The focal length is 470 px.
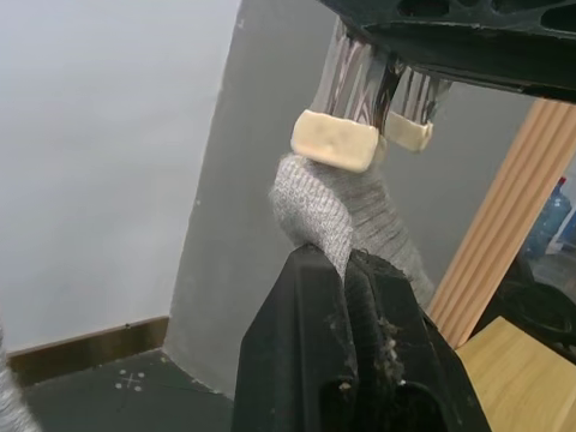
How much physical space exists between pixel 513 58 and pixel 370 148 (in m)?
0.03

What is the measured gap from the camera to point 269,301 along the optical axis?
0.259 feet

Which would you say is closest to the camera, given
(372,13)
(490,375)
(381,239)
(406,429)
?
(406,429)

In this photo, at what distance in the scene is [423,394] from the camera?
6.1cm

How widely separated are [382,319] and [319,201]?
0.03 metres

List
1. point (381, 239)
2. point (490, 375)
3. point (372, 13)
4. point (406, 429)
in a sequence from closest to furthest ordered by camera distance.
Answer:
point (406, 429) → point (372, 13) → point (381, 239) → point (490, 375)

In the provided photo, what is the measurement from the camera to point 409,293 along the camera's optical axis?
0.08m

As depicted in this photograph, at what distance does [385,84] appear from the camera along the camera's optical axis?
97 mm

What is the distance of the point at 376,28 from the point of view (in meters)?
0.09

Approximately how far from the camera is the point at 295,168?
10.2 cm

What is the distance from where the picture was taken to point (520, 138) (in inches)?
19.21

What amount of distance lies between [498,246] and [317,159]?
0.47 meters

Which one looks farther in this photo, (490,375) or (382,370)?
(490,375)

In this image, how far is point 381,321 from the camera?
71 millimetres

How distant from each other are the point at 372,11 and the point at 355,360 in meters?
0.06

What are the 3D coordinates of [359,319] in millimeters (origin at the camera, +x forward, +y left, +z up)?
(74, -11, -17)

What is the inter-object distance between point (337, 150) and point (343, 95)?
0.01m

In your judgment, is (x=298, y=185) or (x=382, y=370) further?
(x=298, y=185)

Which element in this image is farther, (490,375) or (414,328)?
(490,375)

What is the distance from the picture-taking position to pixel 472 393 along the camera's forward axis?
6.6 cm

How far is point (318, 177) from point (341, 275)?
0.94 inches

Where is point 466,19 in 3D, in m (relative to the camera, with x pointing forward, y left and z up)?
(0.077, -0.029, 0.032)

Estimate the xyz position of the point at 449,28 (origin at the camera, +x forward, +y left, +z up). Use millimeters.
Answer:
(79, -27, 31)
